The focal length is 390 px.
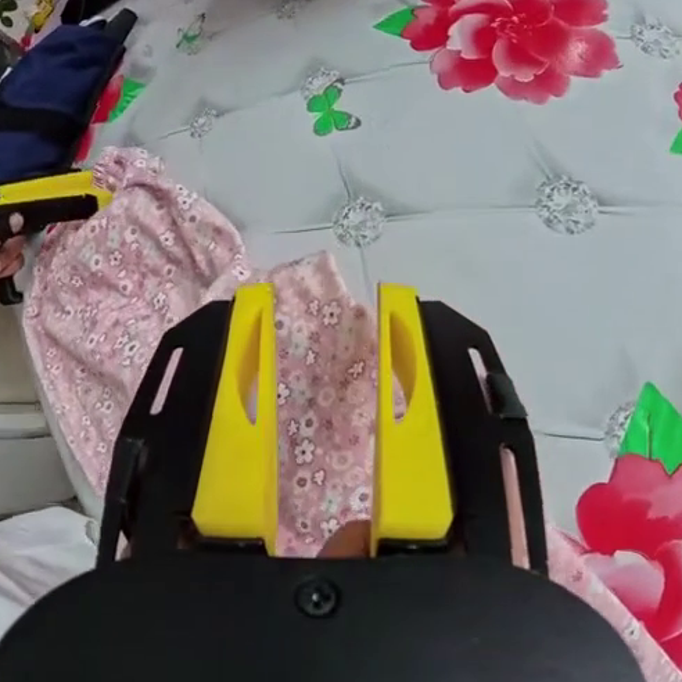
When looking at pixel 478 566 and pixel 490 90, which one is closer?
pixel 478 566

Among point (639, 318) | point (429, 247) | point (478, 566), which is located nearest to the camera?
point (478, 566)

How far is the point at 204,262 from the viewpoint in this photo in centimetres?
24.4

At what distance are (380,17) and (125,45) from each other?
0.405m

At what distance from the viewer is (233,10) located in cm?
29.8

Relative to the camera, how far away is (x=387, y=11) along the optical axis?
226 mm

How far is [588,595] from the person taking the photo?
14.6cm

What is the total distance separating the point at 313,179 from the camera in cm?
23.9

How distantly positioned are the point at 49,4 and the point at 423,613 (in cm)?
119.6

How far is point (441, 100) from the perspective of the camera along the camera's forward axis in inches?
8.13

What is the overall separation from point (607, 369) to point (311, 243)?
7.06 inches

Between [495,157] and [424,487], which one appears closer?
[424,487]

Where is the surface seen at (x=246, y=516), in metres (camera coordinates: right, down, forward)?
(-0.016, 0.031, 0.063)

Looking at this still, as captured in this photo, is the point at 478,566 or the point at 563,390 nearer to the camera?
the point at 478,566

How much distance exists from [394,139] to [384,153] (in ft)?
0.036

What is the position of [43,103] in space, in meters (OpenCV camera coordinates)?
(-0.380, -0.298, 0.345)

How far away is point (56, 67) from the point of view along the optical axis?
34.7 centimetres

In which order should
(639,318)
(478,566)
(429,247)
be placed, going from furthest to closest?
(429,247)
(639,318)
(478,566)

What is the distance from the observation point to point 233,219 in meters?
0.265

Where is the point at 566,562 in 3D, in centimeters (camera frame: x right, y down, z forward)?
(10.9, 10.7, 15.7)

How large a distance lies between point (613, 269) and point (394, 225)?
11.9cm

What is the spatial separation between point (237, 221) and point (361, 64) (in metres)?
0.145

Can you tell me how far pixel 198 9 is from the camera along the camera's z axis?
325mm
